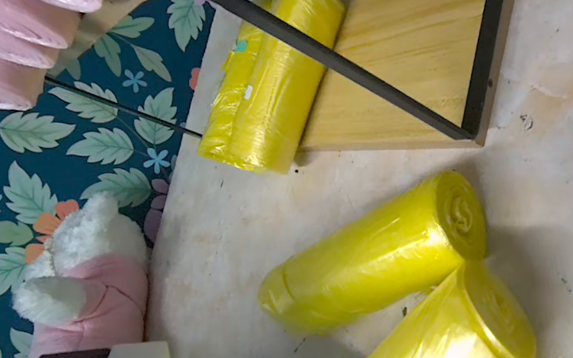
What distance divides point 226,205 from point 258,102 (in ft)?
0.560

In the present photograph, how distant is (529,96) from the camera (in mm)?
242

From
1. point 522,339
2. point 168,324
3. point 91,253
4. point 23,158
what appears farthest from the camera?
point 23,158

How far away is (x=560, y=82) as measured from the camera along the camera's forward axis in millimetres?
228

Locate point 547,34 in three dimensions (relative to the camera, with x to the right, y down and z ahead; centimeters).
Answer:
(14.0, -7.4, 24.4)

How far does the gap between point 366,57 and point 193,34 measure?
1.582ft

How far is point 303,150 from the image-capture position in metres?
0.426

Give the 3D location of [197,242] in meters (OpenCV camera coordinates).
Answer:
(-0.086, 0.065, 0.581)

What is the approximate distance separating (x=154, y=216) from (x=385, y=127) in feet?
1.659

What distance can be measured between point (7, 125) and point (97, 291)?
233mm

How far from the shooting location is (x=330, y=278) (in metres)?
0.274

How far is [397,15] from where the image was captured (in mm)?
352

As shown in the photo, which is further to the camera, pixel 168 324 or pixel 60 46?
pixel 168 324

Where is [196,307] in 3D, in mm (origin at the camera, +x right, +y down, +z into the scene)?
(-81, 121, 537)

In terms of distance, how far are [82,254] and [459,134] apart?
1.624 ft

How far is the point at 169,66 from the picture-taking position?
789mm

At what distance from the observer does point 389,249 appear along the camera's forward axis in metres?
0.241

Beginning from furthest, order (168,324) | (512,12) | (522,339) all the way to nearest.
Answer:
1. (168,324)
2. (512,12)
3. (522,339)

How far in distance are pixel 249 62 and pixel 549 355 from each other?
33.0 cm

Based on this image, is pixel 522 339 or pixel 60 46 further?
pixel 60 46

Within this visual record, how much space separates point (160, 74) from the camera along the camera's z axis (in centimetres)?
78.5

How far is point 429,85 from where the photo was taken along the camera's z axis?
0.988ft
